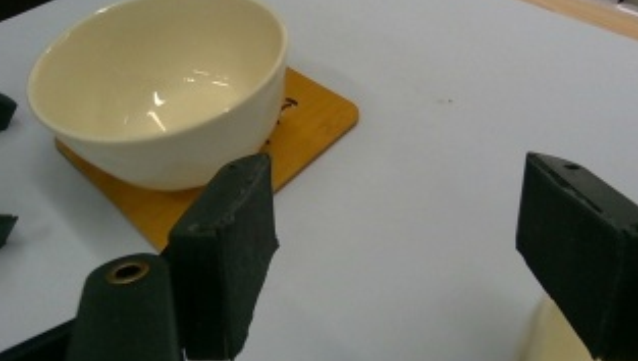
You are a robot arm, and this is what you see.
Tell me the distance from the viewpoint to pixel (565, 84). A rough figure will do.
approx. 28 centimetres
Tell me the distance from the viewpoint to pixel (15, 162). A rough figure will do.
approx. 28 centimetres
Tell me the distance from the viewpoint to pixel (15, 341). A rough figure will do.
approx. 21 centimetres
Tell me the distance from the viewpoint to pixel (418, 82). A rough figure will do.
approx. 29 centimetres
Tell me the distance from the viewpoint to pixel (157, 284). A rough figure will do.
approx. 7 centimetres
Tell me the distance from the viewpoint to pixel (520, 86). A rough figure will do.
approx. 28 centimetres
